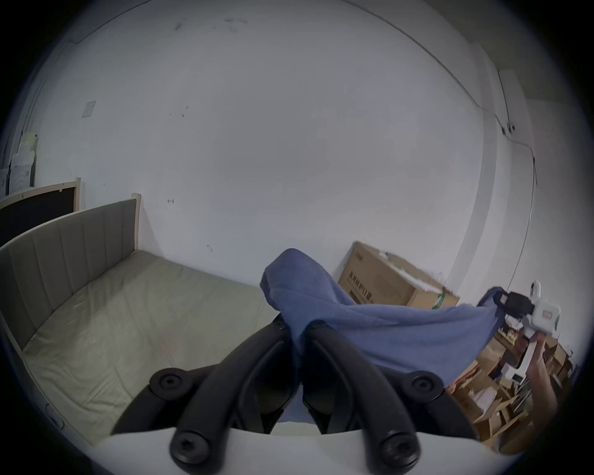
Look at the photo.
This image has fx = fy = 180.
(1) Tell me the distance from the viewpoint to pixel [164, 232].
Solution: 960 millimetres.
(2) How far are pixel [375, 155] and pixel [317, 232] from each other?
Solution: 655 millimetres.
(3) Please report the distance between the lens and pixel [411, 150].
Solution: 1028 millimetres.
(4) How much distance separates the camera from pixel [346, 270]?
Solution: 1194 millimetres.
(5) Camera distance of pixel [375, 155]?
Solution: 1015 millimetres.
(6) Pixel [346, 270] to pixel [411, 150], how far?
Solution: 1031 millimetres.
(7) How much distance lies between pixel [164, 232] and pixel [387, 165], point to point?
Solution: 1581 millimetres.
